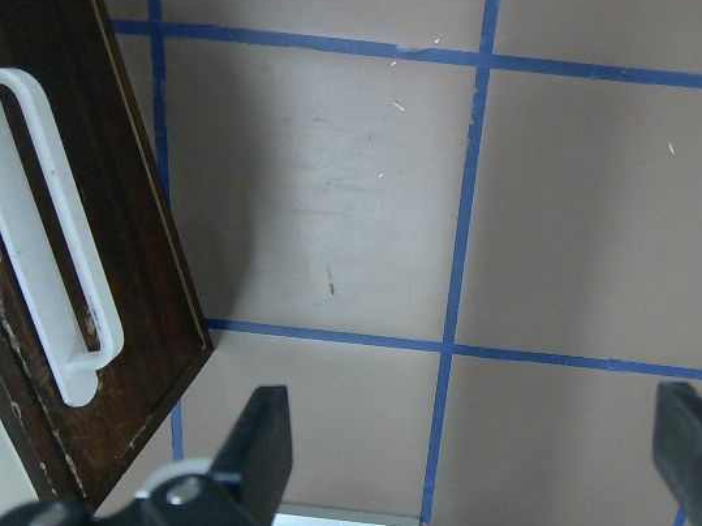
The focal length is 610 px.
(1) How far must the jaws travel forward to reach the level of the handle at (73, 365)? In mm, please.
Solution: 164
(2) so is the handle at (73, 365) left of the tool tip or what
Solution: Yes
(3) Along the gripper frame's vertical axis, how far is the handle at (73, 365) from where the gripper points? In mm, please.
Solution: down by 62
